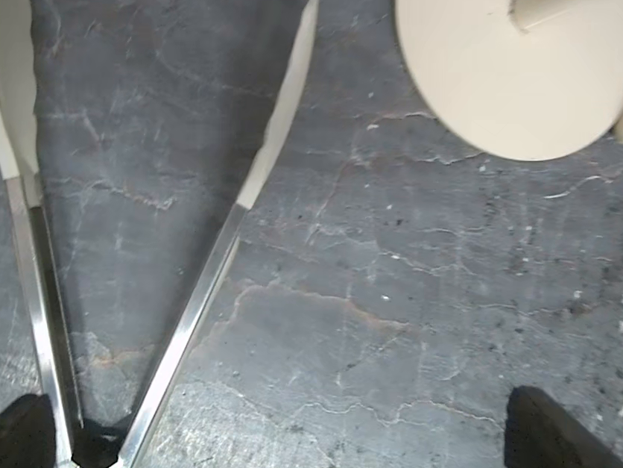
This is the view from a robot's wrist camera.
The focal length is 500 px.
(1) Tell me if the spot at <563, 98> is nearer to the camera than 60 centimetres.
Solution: Yes.
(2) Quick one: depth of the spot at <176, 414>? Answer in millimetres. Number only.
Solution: 231
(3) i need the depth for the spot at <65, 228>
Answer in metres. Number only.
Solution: 0.212
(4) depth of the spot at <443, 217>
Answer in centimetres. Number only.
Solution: 25.1
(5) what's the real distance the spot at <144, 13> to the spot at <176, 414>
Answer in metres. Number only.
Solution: 0.167
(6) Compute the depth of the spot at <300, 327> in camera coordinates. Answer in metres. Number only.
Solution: 0.239
